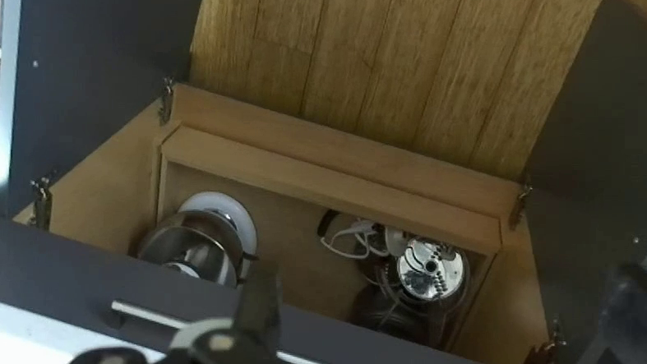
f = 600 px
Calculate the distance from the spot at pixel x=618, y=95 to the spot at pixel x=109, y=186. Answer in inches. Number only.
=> 33.2
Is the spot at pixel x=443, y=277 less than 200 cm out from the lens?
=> Yes.
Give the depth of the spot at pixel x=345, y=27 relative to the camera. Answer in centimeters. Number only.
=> 132.2
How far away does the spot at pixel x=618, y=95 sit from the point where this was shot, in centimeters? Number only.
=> 92.7
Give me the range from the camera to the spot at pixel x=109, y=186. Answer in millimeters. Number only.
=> 1057
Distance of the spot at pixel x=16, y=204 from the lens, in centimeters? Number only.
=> 77.1
